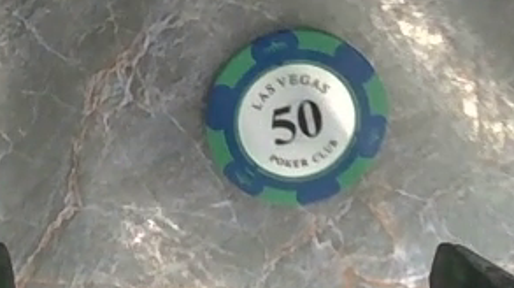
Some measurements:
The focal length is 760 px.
sensor-to-chip near 299,104 distance (cm): 17
object width the chip near 299,104 (cm): 4
